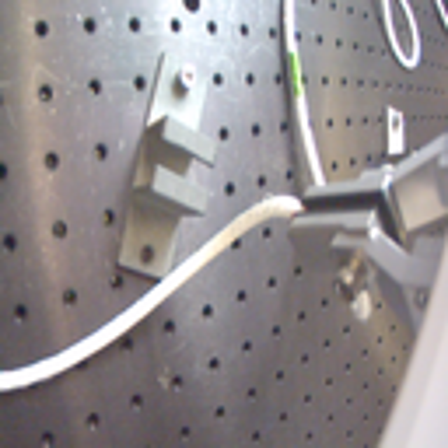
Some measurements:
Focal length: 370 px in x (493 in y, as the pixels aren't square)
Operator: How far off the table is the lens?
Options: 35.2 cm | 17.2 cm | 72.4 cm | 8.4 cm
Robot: 17.2 cm
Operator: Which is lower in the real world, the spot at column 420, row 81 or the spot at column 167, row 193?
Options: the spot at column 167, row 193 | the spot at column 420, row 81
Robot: the spot at column 420, row 81
